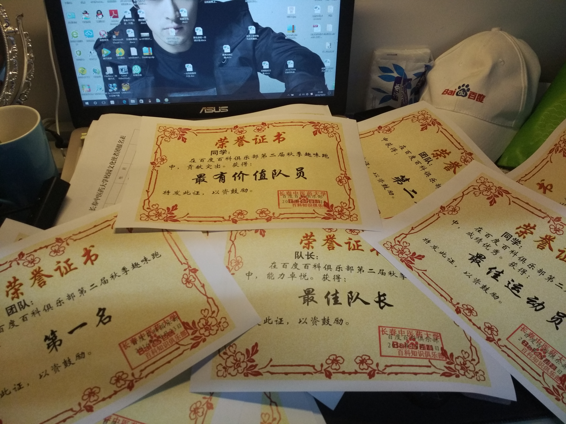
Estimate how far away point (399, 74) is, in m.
0.726
